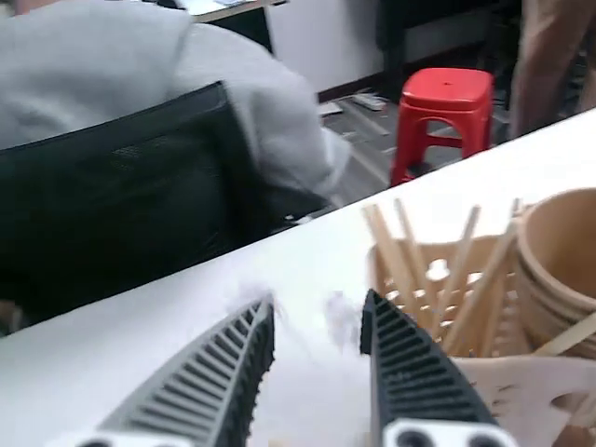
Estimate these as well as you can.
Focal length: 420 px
camera to the spot at (x=32, y=186) distance pls
Measure in m. Number only.
=> 0.409
Can you tell how far the red stool near (x=446, y=103) is from the camera in m? Number only.
=> 1.283
Estimate the distance from the camera to the basket near (x=521, y=373). Measure in m. Number only.
=> 0.171
Checking: how far is the spot at (x=120, y=350) from my camera right now in m? Number only.
=> 0.414
In this image, is the spot at (x=494, y=60) over 3 m away from the camera? Answer yes or no.
=> No
